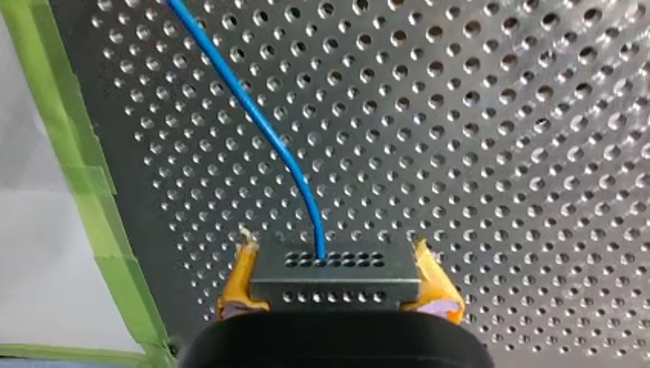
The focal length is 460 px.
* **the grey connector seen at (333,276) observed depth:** 11.0 centimetres
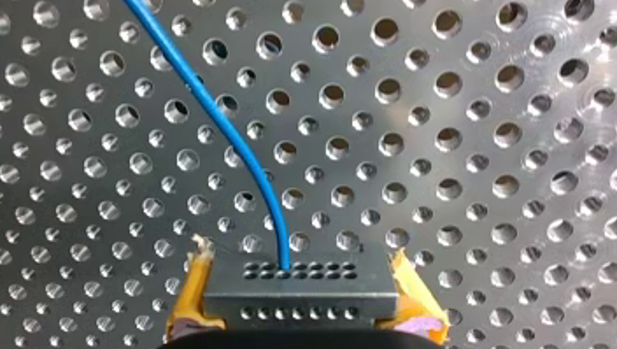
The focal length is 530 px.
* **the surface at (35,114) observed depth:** 21.0 centimetres
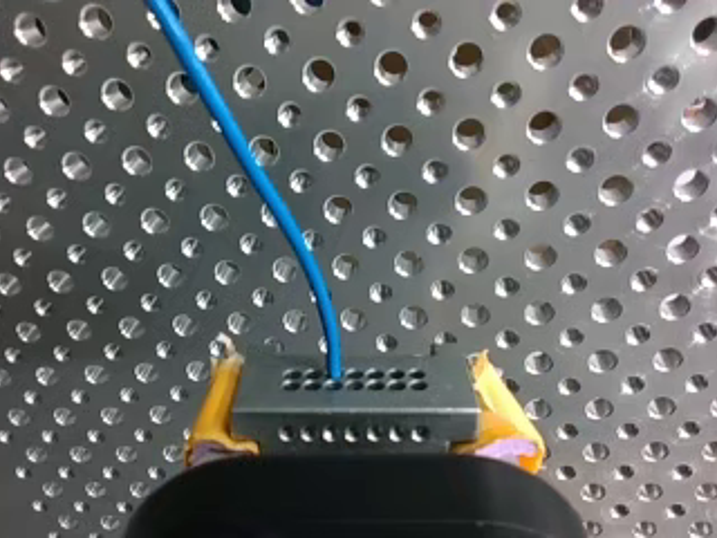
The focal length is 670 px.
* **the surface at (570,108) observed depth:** 18.6 centimetres
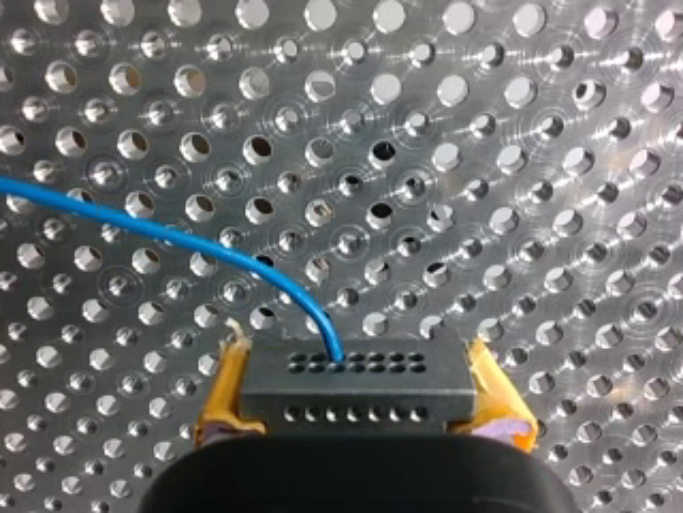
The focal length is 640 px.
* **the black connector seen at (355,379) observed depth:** 11.3 centimetres
